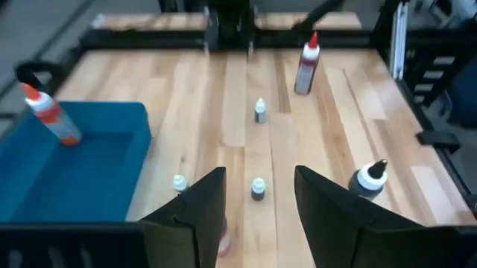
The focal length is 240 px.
- the red cap at [32, 93] forward separation from the gripper tips along the gripper's pointing direction (centimeters): 24.6
- L/R offset from the fingertips to the red-topped bottle at [310, 53] (centimeters): right: 11.5
- TCP approach distance the red-topped bottle at [310, 53] (centimeters): 36.2
